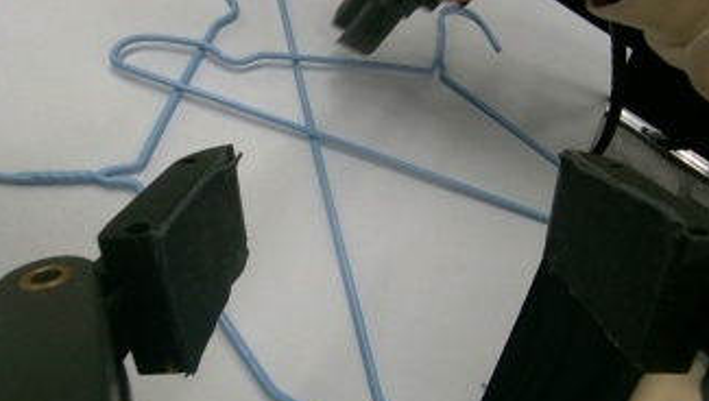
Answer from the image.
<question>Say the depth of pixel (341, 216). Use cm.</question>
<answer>~27.3cm</answer>
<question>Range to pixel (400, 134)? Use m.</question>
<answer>~0.322m</answer>
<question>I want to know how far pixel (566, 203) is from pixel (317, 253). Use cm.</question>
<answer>~16.7cm</answer>
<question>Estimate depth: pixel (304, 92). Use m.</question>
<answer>~0.314m</answer>
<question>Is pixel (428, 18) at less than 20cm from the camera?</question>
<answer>nope</answer>
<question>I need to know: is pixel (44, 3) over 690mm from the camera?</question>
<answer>nope</answer>
